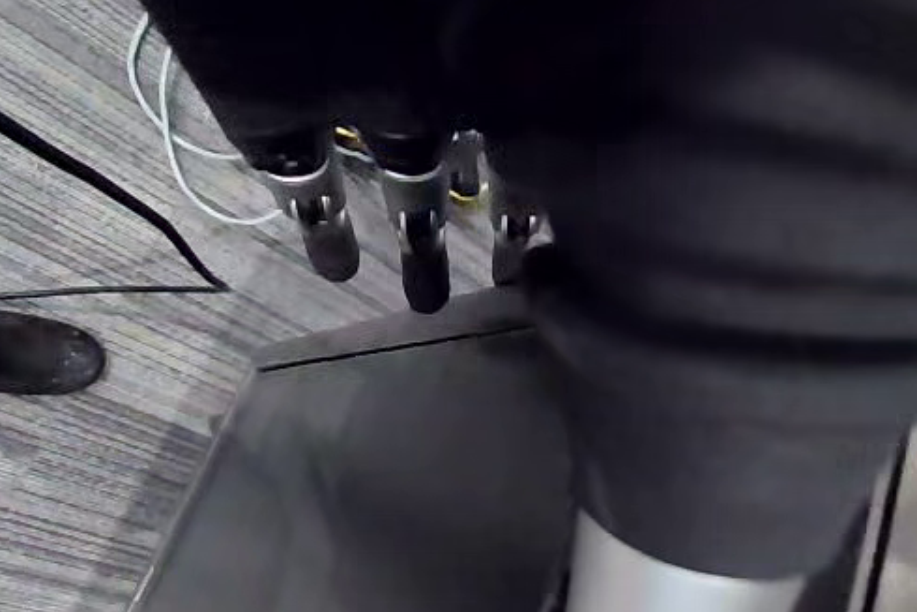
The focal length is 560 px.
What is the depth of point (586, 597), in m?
0.082
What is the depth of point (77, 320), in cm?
52.1
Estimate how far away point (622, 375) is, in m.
0.062
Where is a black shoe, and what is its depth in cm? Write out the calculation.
Position in the image: (4, 352)
Edges: (14, 394), (21, 315)
Span in the image = sqrt((21 - 14)**2 + (394 - 315)**2) = 79 px
Physical span ~ 6.8 cm
Distance from the camera = focal length * physical span / span in the image = 560 * 6.8 / 79 = 48.2 cm
